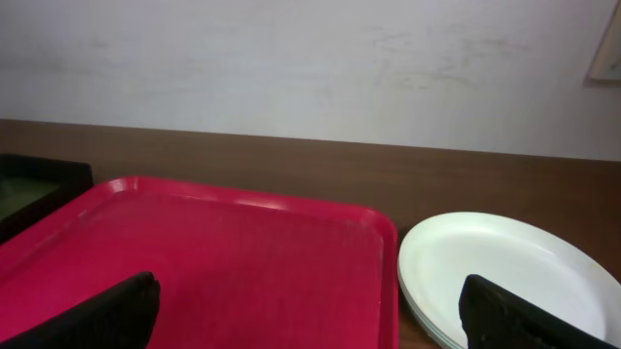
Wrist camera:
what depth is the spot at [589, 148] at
Approx. 560 mm
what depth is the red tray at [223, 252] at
Approx. 348 mm
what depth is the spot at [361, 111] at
Approx. 594 mm
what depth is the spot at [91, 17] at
Approx. 593 mm
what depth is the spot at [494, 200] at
Approx. 448 mm
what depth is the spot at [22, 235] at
Approx. 339 mm
